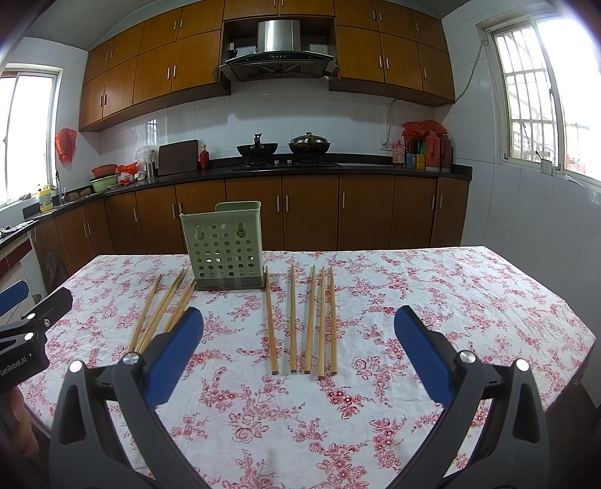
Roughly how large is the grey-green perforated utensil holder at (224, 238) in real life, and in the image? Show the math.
True size ≈ 15.4 cm
Edge pixels: (219, 203), (224, 289)
Size in pixels = √((224 − 219)² + (289 − 203)²) = 86 px
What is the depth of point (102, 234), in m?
1.37
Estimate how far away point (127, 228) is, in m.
1.48
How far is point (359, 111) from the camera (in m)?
1.80
